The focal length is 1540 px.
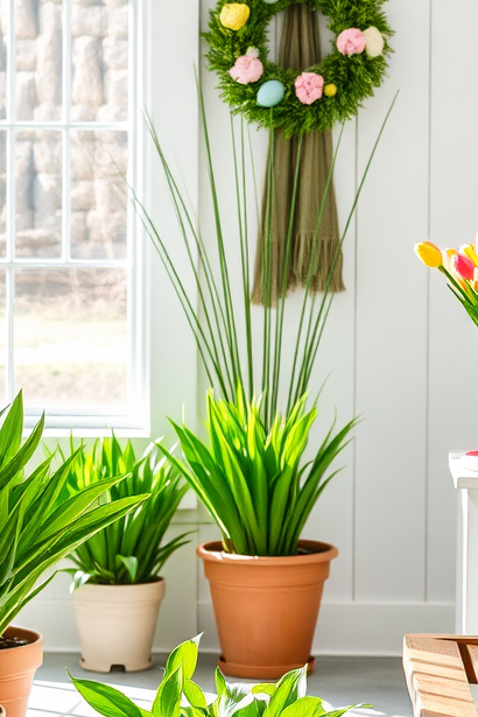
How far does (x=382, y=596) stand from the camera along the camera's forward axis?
14.0 ft

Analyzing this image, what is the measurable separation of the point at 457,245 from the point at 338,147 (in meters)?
0.42

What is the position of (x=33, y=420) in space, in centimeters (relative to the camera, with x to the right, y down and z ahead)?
(-57, 17, 439)

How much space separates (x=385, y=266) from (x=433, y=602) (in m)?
0.92

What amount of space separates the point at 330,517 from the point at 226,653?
0.49 metres

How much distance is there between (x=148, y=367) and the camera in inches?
168

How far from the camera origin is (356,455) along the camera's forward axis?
4.22 m

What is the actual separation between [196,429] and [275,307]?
0.42m

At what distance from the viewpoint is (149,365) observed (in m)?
4.24

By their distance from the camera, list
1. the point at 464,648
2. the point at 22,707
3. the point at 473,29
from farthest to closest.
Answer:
the point at 473,29 > the point at 22,707 > the point at 464,648

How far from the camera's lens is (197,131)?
4.17 metres

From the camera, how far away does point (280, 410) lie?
13.9 ft

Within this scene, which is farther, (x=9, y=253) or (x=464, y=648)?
(x=9, y=253)

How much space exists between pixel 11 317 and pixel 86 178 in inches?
17.4

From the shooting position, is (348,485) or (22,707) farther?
(348,485)

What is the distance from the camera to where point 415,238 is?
4.16 meters

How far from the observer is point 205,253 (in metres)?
4.18

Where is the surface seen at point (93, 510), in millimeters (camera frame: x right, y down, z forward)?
(-275, 286, 2997)

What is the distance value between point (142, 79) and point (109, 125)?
157mm

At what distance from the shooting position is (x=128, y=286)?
14.1ft

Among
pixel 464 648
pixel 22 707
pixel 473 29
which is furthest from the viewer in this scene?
pixel 473 29

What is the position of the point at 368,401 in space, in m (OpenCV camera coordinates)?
(0.35, 0.12, 4.21)

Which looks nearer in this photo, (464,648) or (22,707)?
(464,648)
